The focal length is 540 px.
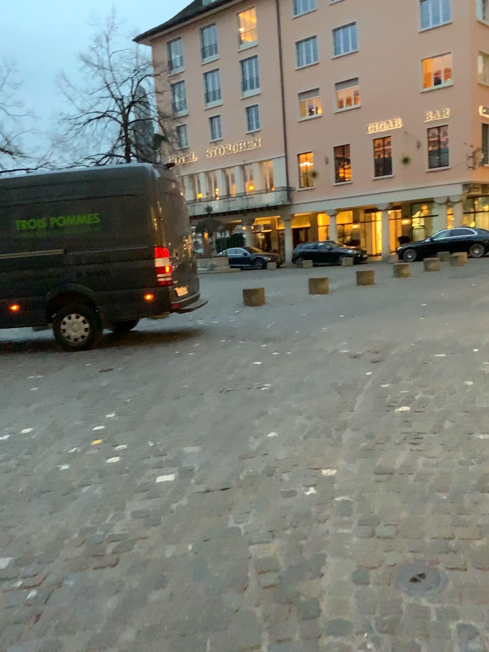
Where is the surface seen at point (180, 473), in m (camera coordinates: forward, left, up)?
(3.30, 0.38, -0.95)

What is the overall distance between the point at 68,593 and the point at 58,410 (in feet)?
9.34

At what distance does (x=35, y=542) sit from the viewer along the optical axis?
263cm

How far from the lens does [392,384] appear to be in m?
4.81

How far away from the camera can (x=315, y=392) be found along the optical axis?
478cm

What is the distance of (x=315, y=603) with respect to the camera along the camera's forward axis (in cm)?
199

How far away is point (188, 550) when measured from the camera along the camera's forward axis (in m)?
2.44

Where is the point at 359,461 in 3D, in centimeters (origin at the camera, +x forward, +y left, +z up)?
(326, -70, -86)

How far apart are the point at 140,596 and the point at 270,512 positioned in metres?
0.81

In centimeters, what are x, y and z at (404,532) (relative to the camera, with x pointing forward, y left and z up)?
(242, -72, -96)

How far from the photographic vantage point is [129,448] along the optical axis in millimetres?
3797

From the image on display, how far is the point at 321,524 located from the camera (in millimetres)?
2549

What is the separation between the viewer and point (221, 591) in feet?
6.95

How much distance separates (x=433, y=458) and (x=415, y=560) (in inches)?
43.2

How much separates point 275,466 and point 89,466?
1.23 metres

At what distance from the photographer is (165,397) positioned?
500cm

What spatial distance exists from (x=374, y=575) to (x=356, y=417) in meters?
1.97
